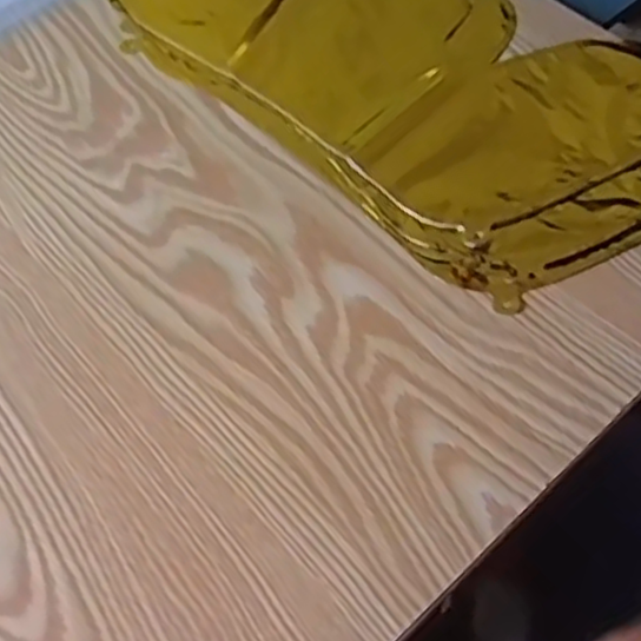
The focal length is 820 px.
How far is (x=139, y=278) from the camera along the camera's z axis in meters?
0.472

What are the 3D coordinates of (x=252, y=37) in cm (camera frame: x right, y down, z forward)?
(-4.6, -20.0, 57.4)

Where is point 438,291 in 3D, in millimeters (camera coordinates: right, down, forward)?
(67, -17, 455)

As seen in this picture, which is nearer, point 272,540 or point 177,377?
point 272,540

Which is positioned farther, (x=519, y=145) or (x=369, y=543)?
(x=519, y=145)

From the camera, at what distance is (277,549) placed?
1.256 feet

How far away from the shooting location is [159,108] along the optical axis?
54.5 cm

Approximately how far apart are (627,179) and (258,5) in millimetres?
293

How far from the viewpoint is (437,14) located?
58.1 centimetres

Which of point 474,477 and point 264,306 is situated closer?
point 474,477

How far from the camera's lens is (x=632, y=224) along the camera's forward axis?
1.555 feet

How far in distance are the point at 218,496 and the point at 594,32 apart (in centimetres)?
41.7

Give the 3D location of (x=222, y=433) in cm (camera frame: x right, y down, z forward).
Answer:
(-4.7, 5.5, 41.6)

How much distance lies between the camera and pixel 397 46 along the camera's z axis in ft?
1.858

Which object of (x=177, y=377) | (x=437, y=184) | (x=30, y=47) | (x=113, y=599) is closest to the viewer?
(x=113, y=599)

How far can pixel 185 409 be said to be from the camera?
0.424 m

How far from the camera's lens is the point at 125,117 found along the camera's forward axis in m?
0.543

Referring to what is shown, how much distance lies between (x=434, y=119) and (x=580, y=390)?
0.688 feet

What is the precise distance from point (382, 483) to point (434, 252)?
0.466 ft

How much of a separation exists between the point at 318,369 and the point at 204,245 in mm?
108

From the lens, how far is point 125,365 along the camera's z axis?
0.442 m

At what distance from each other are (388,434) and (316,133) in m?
0.213

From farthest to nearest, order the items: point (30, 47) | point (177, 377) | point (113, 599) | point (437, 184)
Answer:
1. point (30, 47)
2. point (437, 184)
3. point (177, 377)
4. point (113, 599)
